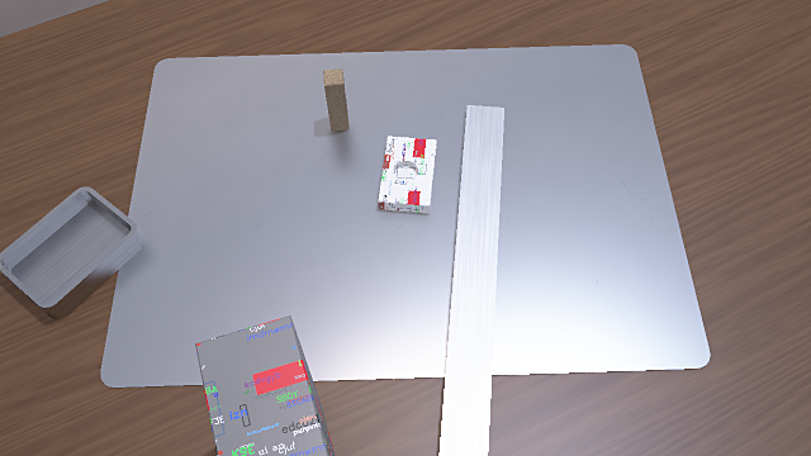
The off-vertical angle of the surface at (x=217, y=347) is 90 deg.
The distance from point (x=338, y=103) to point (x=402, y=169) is 6.9 cm.
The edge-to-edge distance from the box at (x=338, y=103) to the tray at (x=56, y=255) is 16.3 cm.
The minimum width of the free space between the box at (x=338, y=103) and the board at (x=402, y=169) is 3.4 cm.
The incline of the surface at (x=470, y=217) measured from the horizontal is 0 deg.
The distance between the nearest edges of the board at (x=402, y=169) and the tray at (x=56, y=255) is 17.2 cm.
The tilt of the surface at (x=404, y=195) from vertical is 90 deg.
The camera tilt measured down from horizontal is 60 deg.
